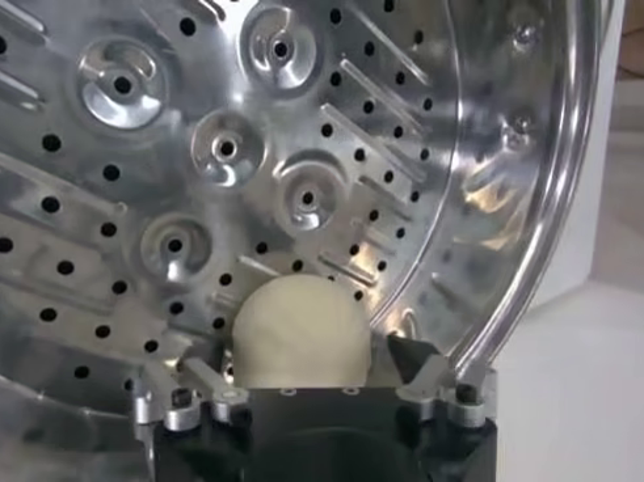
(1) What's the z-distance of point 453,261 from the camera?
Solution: around 255 mm
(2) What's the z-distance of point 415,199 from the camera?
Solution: around 264 mm
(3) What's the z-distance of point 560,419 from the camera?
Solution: around 476 mm
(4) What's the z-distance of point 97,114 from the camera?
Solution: around 167 mm
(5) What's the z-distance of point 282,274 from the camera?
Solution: around 230 mm
